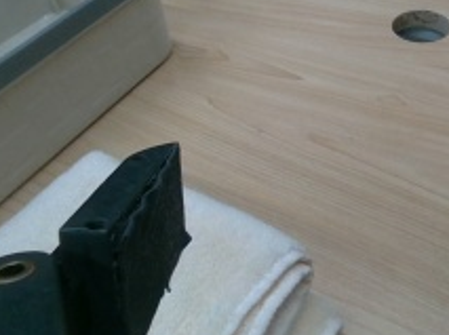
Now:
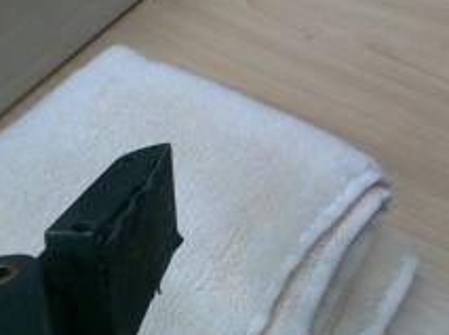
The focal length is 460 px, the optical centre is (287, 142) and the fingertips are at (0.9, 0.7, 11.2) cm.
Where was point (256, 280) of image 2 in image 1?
out of view
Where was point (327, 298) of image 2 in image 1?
out of view
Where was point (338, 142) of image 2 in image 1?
[269, 228]
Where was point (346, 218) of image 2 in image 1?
[273, 291]
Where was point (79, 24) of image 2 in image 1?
[63, 127]
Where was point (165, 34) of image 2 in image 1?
[137, 132]
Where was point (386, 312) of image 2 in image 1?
out of view
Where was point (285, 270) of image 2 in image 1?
out of view
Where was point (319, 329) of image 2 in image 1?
out of view
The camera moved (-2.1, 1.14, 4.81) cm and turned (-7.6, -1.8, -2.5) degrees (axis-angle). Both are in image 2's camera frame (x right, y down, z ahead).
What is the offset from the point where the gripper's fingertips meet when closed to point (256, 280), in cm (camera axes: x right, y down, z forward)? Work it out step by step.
Same point in image 1: out of view, so can't triangulate
Estimated depth ≈ 14.8 cm
Right of the camera = (x − centre x) × depth ÷ focal length = (256 − 287) × 14.8 ÷ 460 = -1.0 cm
Down from the camera = (y − centre y) × depth ÷ focal length = (280 − 142) × 14.8 ÷ 460 = 4.4 cm
From the fingertips = (right, down, depth) − fingertips = (-1.0, 4.4, 14.8) − (0.9, 0.7, 11.2) = (-1.9, 3.7, 3.6) cm
Between the fingers? no
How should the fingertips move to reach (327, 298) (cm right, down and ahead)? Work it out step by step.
Same point in image 1: out of view, so can't triangulate
Estimated depth ≈ 14.9 cm
Right of the camera = (x − centre x) × depth ÷ focal length = (327 − 287) × 14.9 ÷ 460 = 1.3 cm
Down from the camera = (y − centre y) × depth ÷ focal length = (298 − 142) × 14.9 ÷ 460 = 5.1 cm
From the fingertips = (right, down, depth) − fingertips = (1.3, 5.1, 14.9) − (0.9, 0.7, 11.2) = (0.4, 4.4, 3.7) cm
Between the fingers? no
